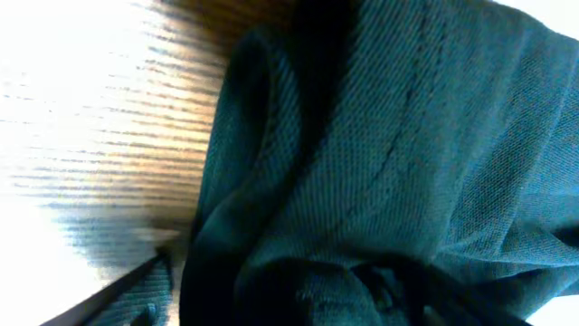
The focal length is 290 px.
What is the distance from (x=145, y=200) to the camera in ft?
0.265

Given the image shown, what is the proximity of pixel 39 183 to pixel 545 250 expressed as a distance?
171 mm

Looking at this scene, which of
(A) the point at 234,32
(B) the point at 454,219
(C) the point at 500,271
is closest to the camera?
(A) the point at 234,32

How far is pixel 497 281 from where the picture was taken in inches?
5.28

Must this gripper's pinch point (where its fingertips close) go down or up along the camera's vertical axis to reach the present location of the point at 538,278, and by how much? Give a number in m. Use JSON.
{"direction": "down", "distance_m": 0.020}

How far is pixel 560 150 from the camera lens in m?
0.100

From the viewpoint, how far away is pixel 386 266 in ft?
0.271

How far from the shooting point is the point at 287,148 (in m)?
0.057

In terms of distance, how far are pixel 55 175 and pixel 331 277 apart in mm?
70

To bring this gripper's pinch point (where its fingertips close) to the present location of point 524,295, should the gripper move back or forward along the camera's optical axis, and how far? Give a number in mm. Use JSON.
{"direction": "forward", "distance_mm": 39}

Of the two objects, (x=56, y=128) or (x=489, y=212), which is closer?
(x=56, y=128)

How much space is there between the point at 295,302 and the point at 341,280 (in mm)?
13

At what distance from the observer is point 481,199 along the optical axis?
0.294ft

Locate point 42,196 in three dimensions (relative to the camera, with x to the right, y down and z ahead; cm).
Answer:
(-6.1, 0.8, 7.1)

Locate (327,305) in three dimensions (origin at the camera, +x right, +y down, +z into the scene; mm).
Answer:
(8, 32, 66)

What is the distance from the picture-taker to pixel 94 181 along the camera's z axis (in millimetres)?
73

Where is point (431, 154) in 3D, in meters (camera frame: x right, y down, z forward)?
(0.032, -0.002, 0.067)

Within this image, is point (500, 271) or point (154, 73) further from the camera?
point (500, 271)

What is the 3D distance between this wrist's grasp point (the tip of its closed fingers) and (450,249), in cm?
5.5

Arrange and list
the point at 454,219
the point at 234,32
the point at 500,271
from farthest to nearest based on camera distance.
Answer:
1. the point at 500,271
2. the point at 454,219
3. the point at 234,32

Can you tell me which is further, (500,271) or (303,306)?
(500,271)

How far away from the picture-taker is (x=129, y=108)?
0.210 feet

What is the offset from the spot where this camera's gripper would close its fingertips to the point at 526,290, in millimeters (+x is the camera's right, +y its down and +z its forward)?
(110, 25, 39)

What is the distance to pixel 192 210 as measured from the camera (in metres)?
0.088

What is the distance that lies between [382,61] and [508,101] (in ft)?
0.154

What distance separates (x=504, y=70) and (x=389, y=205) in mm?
42
